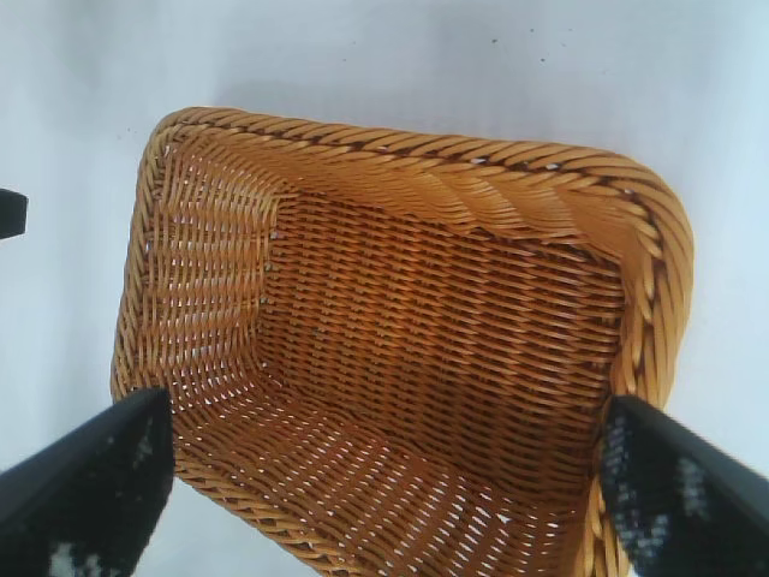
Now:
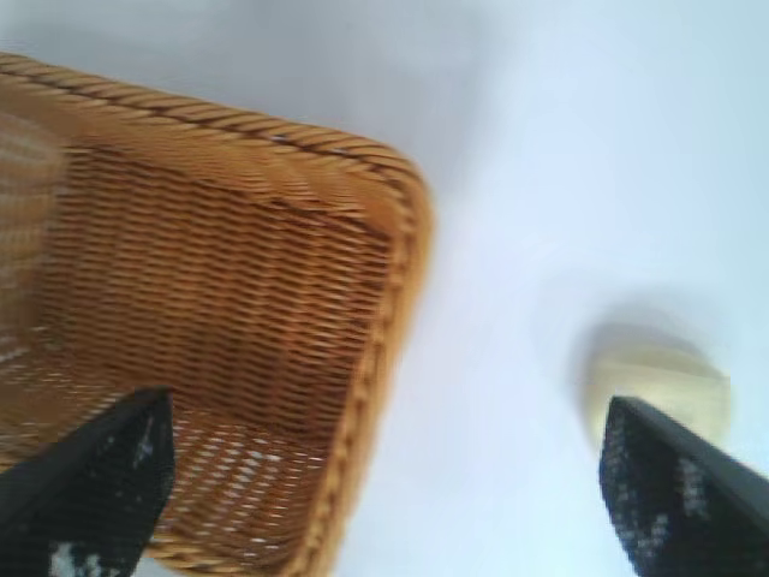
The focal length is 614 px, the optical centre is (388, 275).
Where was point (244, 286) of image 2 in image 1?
[453, 324]
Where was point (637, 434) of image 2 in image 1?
on the gripper
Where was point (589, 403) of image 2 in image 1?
out of view
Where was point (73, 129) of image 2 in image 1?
[283, 175]
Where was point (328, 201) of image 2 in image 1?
[539, 227]
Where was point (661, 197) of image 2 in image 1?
out of view
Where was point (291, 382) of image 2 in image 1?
[512, 431]
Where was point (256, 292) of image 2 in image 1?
[466, 330]
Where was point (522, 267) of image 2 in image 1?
out of view
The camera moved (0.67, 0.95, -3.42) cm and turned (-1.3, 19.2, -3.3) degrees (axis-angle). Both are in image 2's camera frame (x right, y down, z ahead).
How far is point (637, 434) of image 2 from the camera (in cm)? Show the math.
In image 1: it moves with the camera, so can't triangulate
Depth ≈ 10.7 cm
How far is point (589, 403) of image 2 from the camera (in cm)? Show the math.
In image 1: out of view, so can't triangulate
Depth ≈ 26.8 cm
